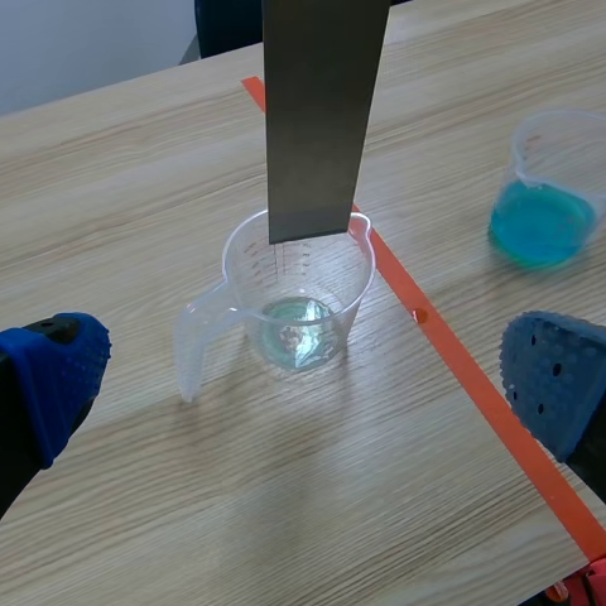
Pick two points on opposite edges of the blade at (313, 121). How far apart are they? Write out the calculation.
True size ≈ 3.5 cm
Opposite edges: (267, 121), (366, 121)
Apparent size = 366 − 267 = 99 px
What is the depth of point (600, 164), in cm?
38.3
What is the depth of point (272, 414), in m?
0.342
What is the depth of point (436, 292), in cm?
39.0
